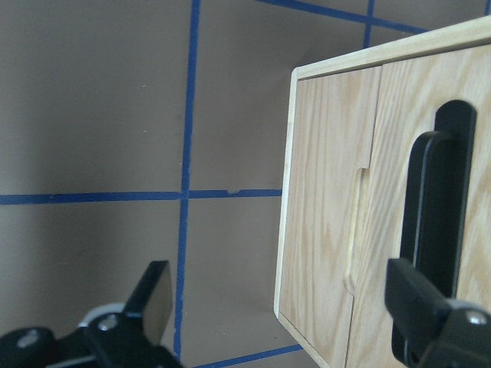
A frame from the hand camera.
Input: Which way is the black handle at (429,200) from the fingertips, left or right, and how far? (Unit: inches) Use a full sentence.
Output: Relative to the jaws, the side-to-side position of the black handle at (429,200) is 4.1 in right.
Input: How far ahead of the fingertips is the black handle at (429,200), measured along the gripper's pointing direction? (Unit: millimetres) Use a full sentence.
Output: Projected onto the approach axis, the distance from the fingertips to the black handle at (429,200) comes to 83 mm.
